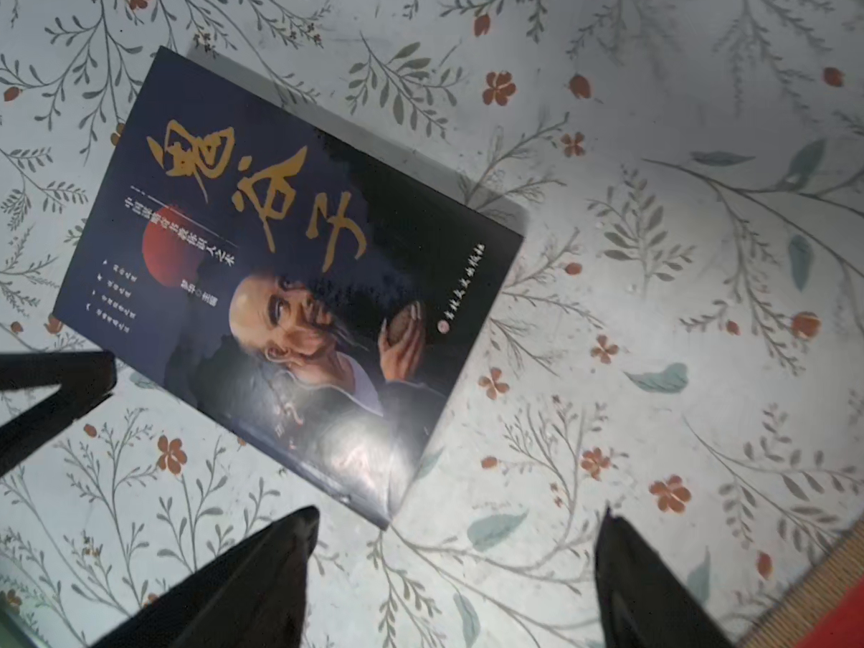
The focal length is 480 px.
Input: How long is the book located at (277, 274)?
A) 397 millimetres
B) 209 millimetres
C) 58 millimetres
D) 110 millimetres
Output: B
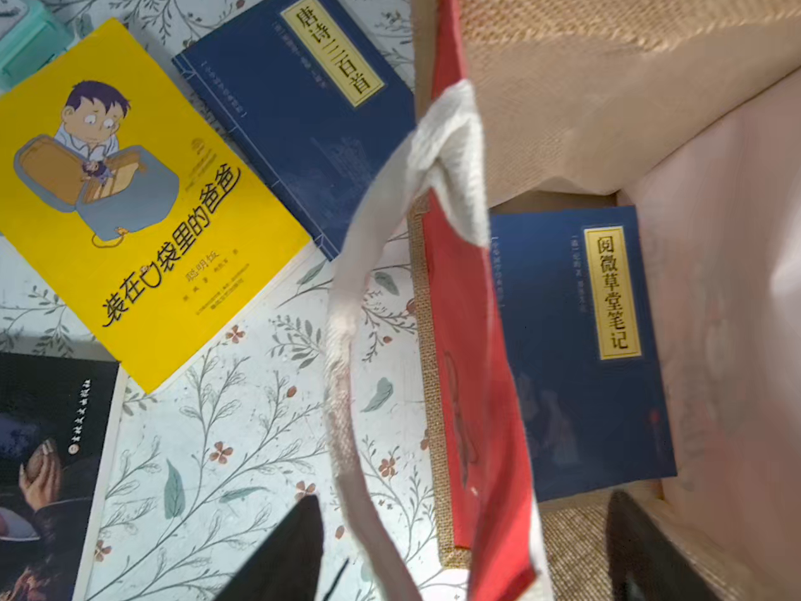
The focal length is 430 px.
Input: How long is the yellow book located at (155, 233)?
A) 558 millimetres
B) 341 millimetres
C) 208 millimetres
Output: C
